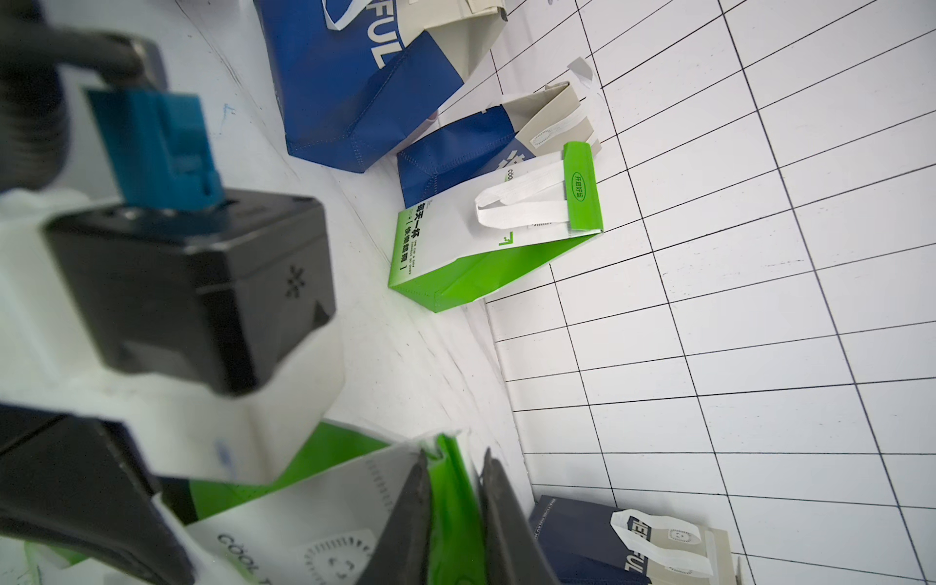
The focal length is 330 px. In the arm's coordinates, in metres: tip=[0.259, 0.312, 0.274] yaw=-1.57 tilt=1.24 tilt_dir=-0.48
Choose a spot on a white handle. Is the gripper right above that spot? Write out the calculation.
White handle: pixel (515, 214)
Going straight down, the gripper lands at: (397, 480)
Offset right in the image ≈ 0.158 m
Offset up in the image ≈ 0.240 m
Image right, in the arm's axes = (cos(yaw), sin(yaw)) = (cos(-1.57), sin(-1.57)) = (0.001, -1.000)
Image up, in the arm's axes = (-sin(yaw), cos(yaw)) = (1.000, 0.001)
Move = offset right × image right + offset up × image up = 0.158 × (0.001, -1.000) + 0.240 × (1.000, 0.001) = (0.240, -0.158) m
New position = tip + move = (0.259, 0.312) + (0.240, -0.158) = (0.499, 0.154) m
Distance to move = √(0.240² + (-0.158)²) = 0.287 m
Lined up (within 0.02 m)? 0.287 ≥ 0.02, so no
